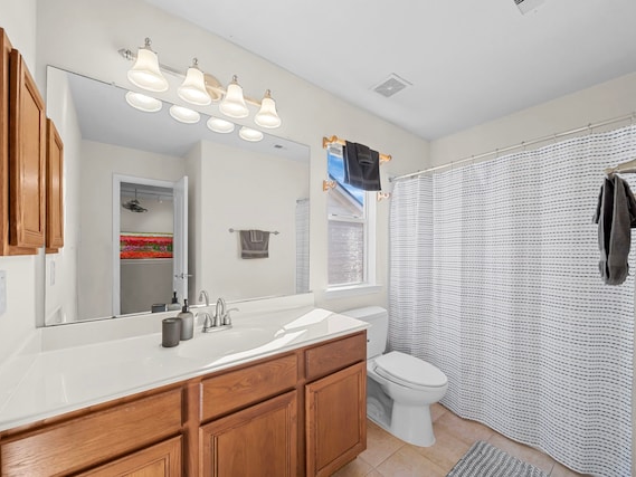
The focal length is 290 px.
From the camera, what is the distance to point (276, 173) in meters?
1.93

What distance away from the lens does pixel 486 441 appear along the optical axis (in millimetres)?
1923

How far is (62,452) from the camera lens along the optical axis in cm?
81

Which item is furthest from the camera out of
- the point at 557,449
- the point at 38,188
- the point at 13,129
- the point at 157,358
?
the point at 557,449

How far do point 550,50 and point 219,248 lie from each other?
2.30 m

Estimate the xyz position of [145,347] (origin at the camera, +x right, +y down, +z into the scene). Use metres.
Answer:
(-0.74, 0.47, 1.24)

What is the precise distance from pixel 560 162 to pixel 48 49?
2.64 meters

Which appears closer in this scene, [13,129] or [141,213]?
[13,129]

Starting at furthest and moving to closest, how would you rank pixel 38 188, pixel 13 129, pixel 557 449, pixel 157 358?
pixel 557 449
pixel 157 358
pixel 38 188
pixel 13 129

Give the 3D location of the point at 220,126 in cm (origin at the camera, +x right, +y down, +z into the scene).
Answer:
(-56, -65, 167)

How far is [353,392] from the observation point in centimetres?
159

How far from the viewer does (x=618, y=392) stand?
5.11 ft

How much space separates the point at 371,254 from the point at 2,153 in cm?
234

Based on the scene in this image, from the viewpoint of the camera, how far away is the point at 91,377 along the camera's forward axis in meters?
0.96

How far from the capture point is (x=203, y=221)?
1.63m

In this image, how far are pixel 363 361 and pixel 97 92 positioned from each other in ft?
6.26

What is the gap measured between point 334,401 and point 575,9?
7.59 ft

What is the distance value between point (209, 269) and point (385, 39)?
5.45 feet

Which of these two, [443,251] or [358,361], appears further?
[443,251]

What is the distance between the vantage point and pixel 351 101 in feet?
7.62

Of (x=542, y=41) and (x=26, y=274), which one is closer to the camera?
(x=26, y=274)

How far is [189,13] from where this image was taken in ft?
4.91

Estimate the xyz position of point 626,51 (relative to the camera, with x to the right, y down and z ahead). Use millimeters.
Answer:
(1838, -1113, 1752)
